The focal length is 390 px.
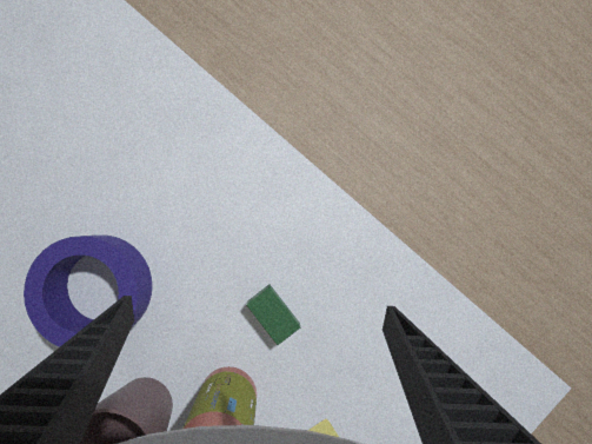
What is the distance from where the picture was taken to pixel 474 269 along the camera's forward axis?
1.403 meters

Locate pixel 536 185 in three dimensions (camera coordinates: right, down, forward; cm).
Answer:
(81.7, -12.5, 141.8)

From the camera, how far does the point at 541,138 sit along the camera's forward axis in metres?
1.420

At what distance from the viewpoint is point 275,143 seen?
0.431 meters

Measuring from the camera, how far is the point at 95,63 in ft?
1.378

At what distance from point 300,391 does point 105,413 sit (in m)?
0.204

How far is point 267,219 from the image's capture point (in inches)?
16.92

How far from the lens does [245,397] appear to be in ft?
1.219

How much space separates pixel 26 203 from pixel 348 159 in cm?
109.7

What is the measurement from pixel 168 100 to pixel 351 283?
28.3 centimetres

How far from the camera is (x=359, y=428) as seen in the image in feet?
1.423

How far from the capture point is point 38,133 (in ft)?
1.363

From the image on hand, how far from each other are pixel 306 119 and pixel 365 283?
1.030 m

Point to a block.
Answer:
(273, 315)

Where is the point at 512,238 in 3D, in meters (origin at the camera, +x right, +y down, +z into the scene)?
(0.737, 0.056, 1.411)
